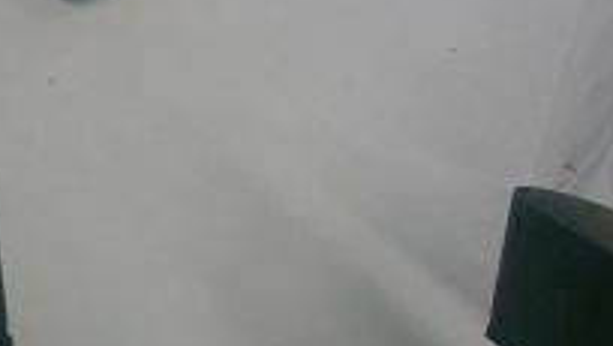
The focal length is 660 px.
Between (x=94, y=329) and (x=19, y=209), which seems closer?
(x=94, y=329)

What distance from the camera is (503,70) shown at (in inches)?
6.61

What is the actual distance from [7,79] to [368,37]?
108mm

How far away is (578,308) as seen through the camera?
8.7 cm

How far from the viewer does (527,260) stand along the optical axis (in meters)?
0.095

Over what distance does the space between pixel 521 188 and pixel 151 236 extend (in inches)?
3.57

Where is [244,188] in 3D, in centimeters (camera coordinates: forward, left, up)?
(16.2, 1.6, -0.4)

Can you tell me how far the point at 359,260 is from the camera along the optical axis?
0.148 m

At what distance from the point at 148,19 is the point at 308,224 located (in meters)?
0.085

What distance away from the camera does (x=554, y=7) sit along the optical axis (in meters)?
0.175

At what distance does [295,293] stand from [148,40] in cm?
9.1

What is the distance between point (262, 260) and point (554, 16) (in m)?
0.092

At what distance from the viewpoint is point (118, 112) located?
7.07 inches

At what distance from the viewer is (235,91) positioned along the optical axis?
0.177m

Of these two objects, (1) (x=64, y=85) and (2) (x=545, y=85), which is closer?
(2) (x=545, y=85)

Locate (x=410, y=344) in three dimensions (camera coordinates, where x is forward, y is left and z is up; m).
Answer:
(0.137, -0.021, -0.036)

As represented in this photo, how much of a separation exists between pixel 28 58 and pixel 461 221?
13.6 cm

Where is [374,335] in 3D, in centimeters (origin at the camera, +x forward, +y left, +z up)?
(13.9, -1.4, -3.4)

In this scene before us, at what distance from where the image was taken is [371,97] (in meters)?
0.170

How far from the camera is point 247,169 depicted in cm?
16.4
